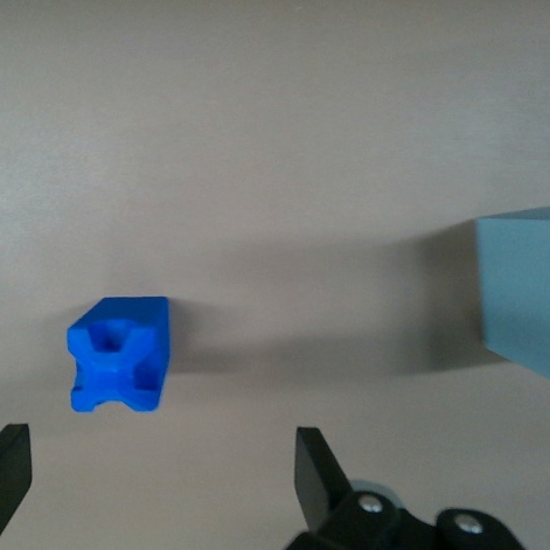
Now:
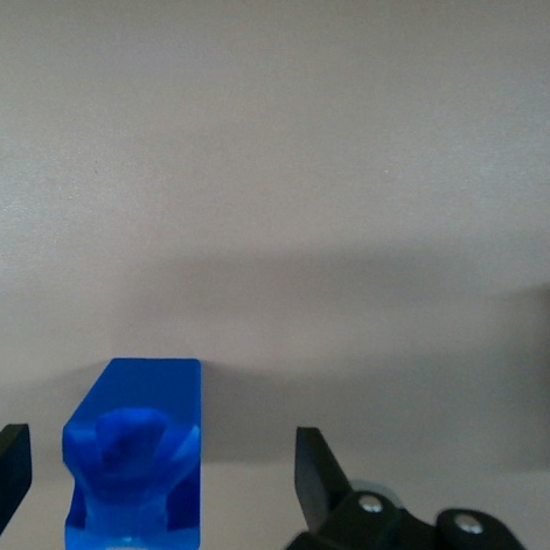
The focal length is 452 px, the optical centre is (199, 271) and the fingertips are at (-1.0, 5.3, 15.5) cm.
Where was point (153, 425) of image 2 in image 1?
[126, 327]
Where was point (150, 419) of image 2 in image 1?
[127, 326]
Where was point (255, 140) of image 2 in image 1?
[203, 133]
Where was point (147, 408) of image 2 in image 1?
[125, 319]
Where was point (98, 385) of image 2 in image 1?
[90, 310]
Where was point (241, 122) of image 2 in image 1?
[192, 119]
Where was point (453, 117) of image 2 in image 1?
[348, 112]
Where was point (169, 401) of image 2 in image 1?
[142, 316]
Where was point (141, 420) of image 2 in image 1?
[121, 327]
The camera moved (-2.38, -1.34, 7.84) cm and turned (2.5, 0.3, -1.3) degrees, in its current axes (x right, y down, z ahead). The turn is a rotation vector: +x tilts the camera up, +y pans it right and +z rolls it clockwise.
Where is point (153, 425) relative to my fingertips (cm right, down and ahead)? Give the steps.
Match in image 1: (126, 327)
Lens distortion: small
Corrected for the turn = (126, 327) rotated by (-2.5, -0.3, 1.3) degrees = (122, 345)
Parallax in y = 345 − 425 = -80 px
Pixels from centre = 345 − 271 = 74 px
Depth = (focal length × move down − pixels from centre × move ahead) / parallax = (452 × (-1.34) − 74 × 7.84) / (-80) = (-605.68 − 580.16) / (-80) = -1185.84 / (-80) = 14.8 cm
Right of the camera = (x − centre x) × depth / focal length = (153 − 199) × 14.8 / 452 = -1.5 cm
Down from the camera = (y − centre y) × depth / focal length = (425 − 271) × 14.8 / 452 = 5.0 cm
Offset = (right, down, depth) − fingertips = (-1.5, 5.0, 14.8) − (-1.0, 5.3, 15.5) = (-0.5, -0.3, -0.7) cm
Between the fingers? yes
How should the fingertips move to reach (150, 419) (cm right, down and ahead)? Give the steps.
Match in image 1: (127, 326)
Lens distortion: small
Corrected for the turn = (127, 326) rotated by (-2.5, -0.3, 1.3) degrees = (123, 344)
Parallax in y = 344 − 419 = -75 px
Pixels from centre = 344 − 271 = 73 px
Depth = (focal length × move down − pixels from centre × move ahead) / parallax = (452 × (-1.34) − 73 × 7.84) / (-75) = (-605.68 − 572.32) / (-75) = -1178 / (-75) = 15.7 cm
Right of the camera = (x − centre x) × depth / focal length = (150 − 199) × 15.7 / 452 = -1.7 cm
Down from the camera = (y − centre y) × depth / focal length = (419 − 271) × 15.7 / 452 = 5.1 cm
Offset = (right, down, depth) − fingertips = (-1.7, 5.1, 15.7) − (-1.0, 5.3, 15.5) = (-0.7, -0.2, 0.2) cm
Between the fingers? yes
